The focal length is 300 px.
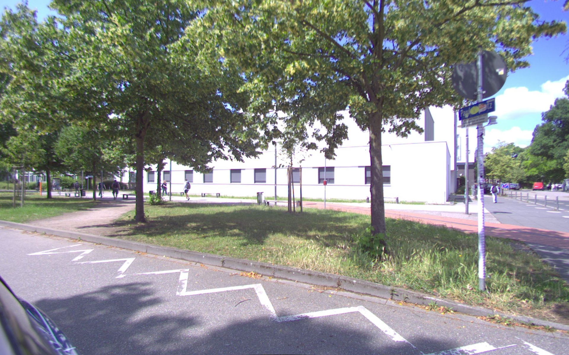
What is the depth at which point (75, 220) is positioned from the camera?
10.8m

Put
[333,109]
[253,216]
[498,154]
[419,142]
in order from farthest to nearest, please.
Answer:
[498,154], [419,142], [253,216], [333,109]

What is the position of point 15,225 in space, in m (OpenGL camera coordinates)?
(-8.14, -1.47, -9.10)

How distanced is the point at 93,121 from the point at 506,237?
40.3ft

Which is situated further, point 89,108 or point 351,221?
point 351,221

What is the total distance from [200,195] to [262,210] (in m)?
21.5

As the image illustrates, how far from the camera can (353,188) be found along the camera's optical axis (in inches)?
977

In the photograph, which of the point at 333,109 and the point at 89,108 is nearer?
the point at 333,109

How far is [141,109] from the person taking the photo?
845cm

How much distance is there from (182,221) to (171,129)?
3.16 meters

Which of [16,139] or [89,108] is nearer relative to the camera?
[89,108]

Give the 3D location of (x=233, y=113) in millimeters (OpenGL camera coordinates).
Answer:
(-1238, 1656, -7921)

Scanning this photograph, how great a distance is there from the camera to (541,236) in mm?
7502

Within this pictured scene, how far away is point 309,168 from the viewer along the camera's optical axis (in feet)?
88.8

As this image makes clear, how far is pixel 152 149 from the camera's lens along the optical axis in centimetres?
1104

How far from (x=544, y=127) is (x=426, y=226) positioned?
63.7 m

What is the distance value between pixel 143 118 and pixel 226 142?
2626 millimetres

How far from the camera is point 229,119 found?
8051mm

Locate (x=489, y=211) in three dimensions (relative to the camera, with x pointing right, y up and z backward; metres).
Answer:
(10.46, -1.70, -14.76)

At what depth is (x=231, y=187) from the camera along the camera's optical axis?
31710 millimetres

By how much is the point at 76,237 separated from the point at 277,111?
5.70 m

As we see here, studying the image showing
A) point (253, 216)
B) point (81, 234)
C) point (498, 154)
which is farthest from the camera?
point (498, 154)

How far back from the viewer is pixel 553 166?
228ft
